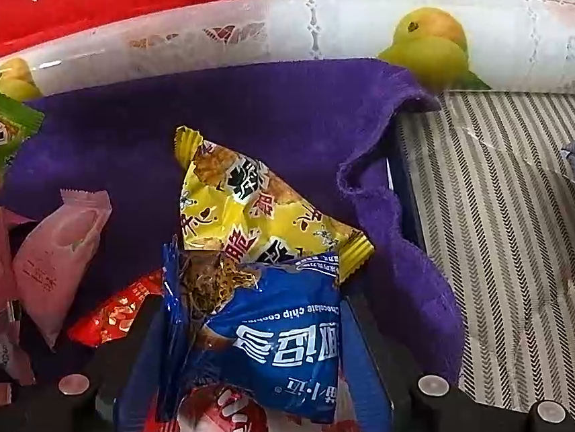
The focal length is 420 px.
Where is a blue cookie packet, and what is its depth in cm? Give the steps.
Position in the image: (270, 341)
Endpoints: (169, 331), (339, 339)
Span in pixels = sqrt((339 - 169)^2 + (339 - 331)^2) = 170 px
Real span ≈ 4.6 cm
Distance = focal length * real span / span in pixels = 420 * 4.6 / 170 = 11.4 cm
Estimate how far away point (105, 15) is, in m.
0.25
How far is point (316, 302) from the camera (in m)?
0.11
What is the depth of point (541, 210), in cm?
17.1
